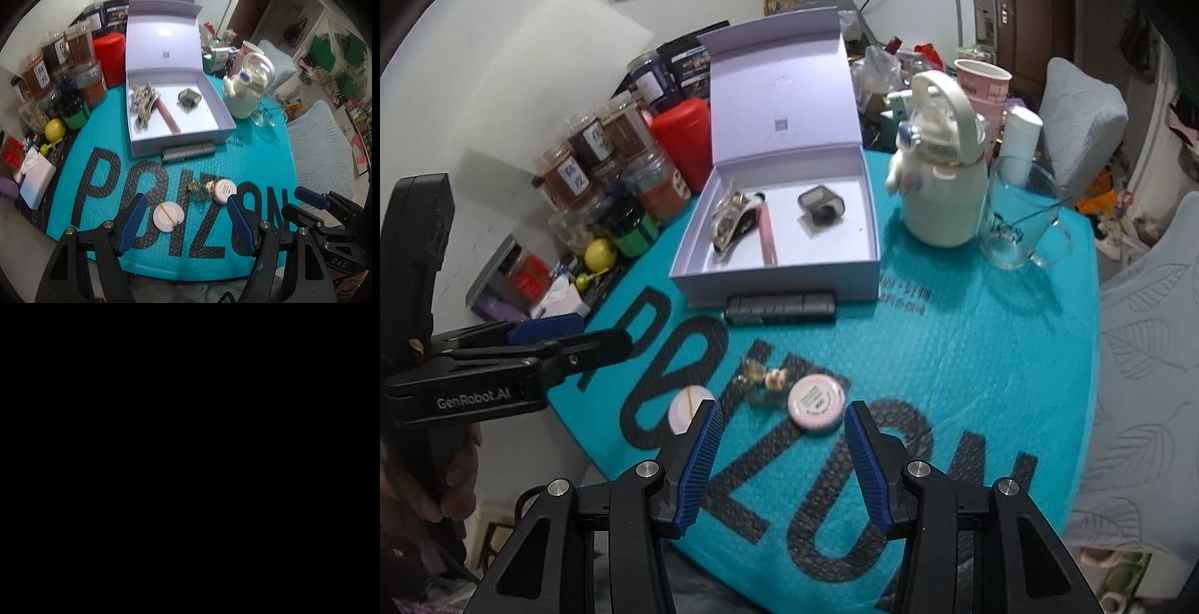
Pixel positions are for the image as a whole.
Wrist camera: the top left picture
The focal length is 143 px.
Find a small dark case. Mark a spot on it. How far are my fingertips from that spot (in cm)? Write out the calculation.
Where the fingertips would meet: pixel (185, 195), depth ≈ 13.1 cm
Small dark case: pixel (188, 98), depth ≈ 33.4 cm
Forward = object depth - fingertip depth = 33.4 - 13.1 = 20.3 cm
Right of the fingertips ≈ 0.9 cm
Down from the fingertips ≈ -18.0 cm
Straight-line distance = √(forward² + right² + down²) = √(20.3² + 0.9² + (-18.0)²) = 27.1 cm
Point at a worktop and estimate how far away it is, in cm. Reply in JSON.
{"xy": [267, 163], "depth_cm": 34.9}
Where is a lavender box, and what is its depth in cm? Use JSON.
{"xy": [184, 142], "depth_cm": 28.4}
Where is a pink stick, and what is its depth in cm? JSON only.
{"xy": [168, 115], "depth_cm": 31.9}
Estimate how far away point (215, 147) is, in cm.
30.7
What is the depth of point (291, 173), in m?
0.358
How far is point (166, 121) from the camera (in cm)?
32.2
